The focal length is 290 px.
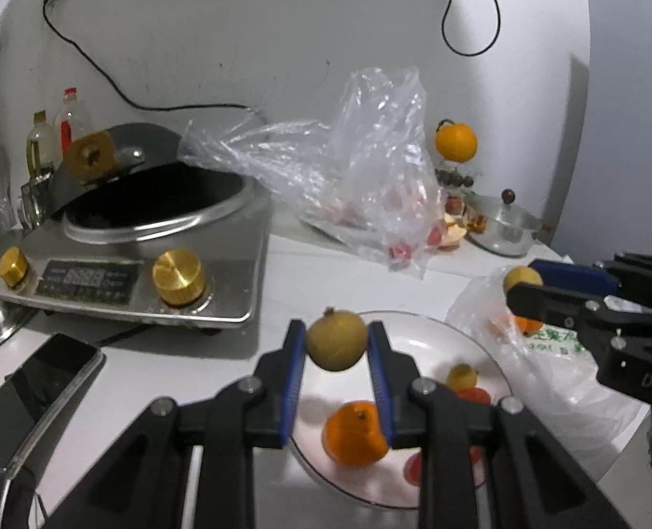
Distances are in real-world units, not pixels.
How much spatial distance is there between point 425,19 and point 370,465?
0.796m

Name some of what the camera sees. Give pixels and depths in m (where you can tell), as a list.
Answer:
- glass plate (436,325)
- tabletop (336,278): 0.359 m
- tan fruit (336,341): 0.104 m

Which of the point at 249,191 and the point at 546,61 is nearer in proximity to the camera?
the point at 249,191

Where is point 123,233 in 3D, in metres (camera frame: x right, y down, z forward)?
(-0.195, -0.028, 0.231)

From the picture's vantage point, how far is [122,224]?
23.7 centimetres

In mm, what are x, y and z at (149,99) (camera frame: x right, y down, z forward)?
(-379, -346, 464)

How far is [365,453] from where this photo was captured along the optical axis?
0.466ft

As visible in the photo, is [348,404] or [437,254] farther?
[437,254]

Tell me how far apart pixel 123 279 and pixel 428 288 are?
1.106 feet

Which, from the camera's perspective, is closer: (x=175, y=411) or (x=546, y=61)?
(x=175, y=411)

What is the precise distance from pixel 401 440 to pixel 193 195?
0.315 meters

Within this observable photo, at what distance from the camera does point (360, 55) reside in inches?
20.01

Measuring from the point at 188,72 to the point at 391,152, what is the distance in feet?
1.505

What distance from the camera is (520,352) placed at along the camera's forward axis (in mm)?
204

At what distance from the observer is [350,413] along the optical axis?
0.157 m

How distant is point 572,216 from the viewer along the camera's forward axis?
0.553 m

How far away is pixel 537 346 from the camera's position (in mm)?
263

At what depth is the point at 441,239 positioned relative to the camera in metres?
0.425
